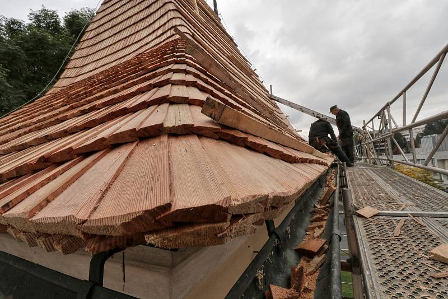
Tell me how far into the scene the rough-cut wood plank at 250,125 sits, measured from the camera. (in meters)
2.522 meters
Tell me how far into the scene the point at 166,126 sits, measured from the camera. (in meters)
2.117 meters
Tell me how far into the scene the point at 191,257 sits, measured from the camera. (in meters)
2.084 meters
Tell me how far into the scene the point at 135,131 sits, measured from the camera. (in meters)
2.132 meters
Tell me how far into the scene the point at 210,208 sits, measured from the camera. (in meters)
1.682 meters
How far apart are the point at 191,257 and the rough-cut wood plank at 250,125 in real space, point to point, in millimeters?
1412 millimeters
